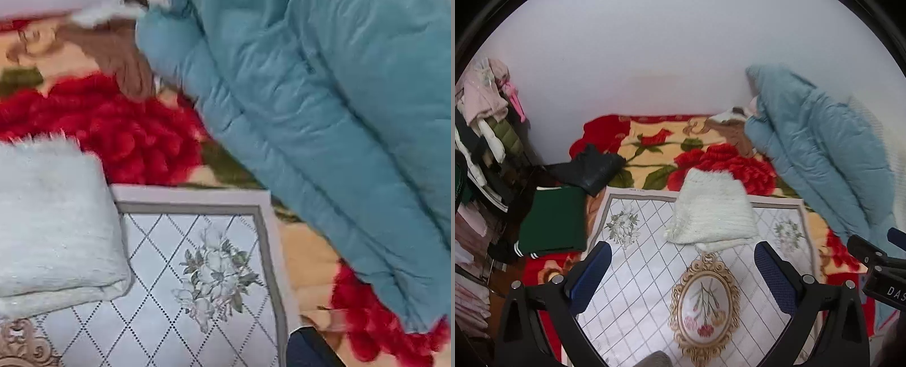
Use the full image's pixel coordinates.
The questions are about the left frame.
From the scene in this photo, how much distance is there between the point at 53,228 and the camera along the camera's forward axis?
0.445m

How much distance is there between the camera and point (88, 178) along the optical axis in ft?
1.638

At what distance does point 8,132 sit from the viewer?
0.621 meters

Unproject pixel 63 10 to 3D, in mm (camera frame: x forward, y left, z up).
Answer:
(919, 434, 508)

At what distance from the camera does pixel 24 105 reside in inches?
26.39

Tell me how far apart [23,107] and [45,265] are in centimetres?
40.4

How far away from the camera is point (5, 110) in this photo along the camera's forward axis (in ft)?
2.140

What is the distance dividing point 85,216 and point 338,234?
0.428m

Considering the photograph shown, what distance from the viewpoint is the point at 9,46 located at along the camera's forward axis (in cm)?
78.7

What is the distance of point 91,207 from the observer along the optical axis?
476 mm

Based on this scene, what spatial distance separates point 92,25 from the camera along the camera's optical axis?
89.2cm

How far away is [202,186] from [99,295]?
26.4 cm

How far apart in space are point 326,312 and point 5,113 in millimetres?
700

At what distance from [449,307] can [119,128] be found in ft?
2.274

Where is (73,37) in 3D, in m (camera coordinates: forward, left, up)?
(0.854, 0.370, 0.384)

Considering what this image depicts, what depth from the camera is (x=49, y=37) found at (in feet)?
2.758

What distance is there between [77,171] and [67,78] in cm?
36.0

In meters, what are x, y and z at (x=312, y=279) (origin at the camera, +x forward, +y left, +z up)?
(0.600, -0.148, -0.154)
